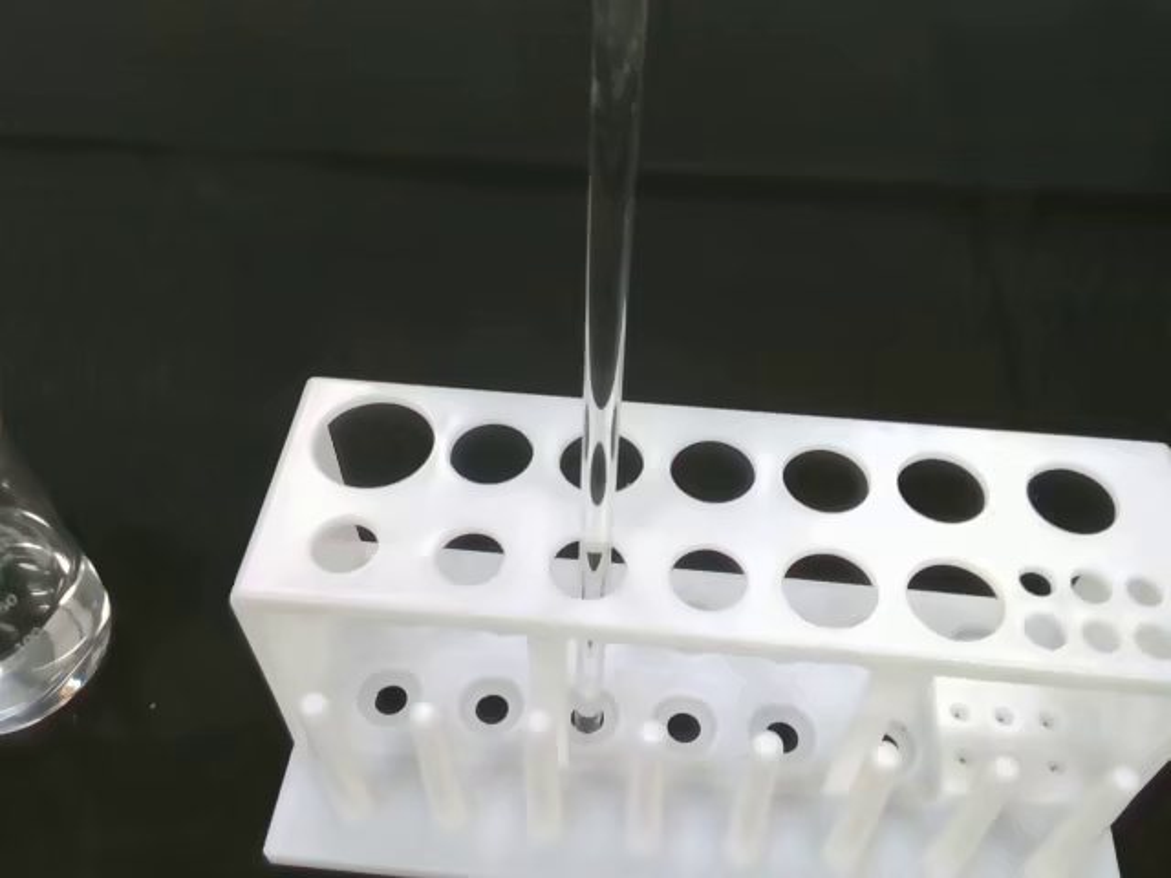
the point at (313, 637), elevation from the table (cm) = 6.7
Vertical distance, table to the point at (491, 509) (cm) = 8.8
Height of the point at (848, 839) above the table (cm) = 2.5
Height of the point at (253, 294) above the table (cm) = 0.0
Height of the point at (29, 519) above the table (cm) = 6.2
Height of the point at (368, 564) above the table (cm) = 8.8
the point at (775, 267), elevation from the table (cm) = 0.0
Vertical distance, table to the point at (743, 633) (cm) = 8.9
